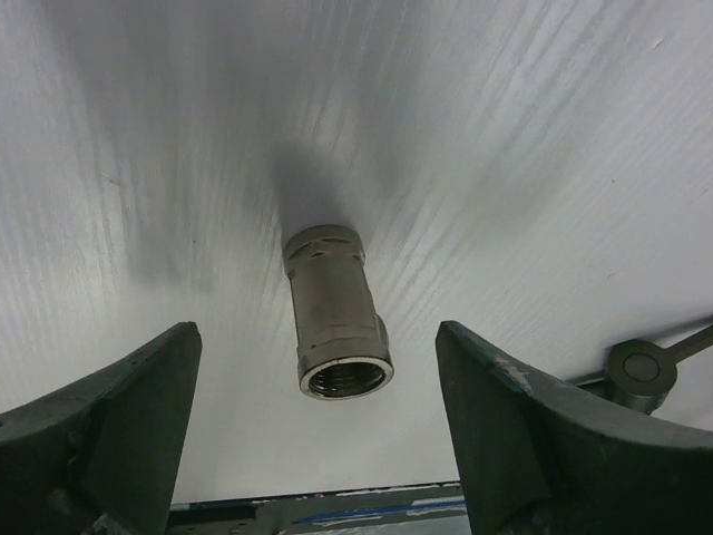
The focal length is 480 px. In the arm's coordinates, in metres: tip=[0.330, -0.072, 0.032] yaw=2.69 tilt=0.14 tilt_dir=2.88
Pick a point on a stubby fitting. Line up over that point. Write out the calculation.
Stubby fitting: pixel (344, 359)
Spot straight below the gripper: (317, 329)
Offset right in the image ≈ 0.004 m
Offset up in the image ≈ 0.019 m (measured in the arm's xy plane; from this camera angle, the point appears below the landing spot)
Image right, in the arm's axes = (cos(yaw), sin(yaw)) = (cos(2.69), sin(2.69)) = (-0.900, 0.436)
Image up, in the arm's axes = (-sin(yaw), cos(yaw)) = (-0.436, -0.900)
Move = offset right × image right + offset up × image up = 0.004 × (-0.900, 0.436) + 0.019 × (-0.436, -0.900) = (-0.012, -0.015) m
Goal = tip + move = (0.330, -0.072) + (-0.012, -0.015) = (0.318, -0.087) m
Distance to move = √((-0.012)² + (-0.015)²) = 0.019 m
Lined up before the move (within 0.02 m)? 0.019 < 0.02, so yes
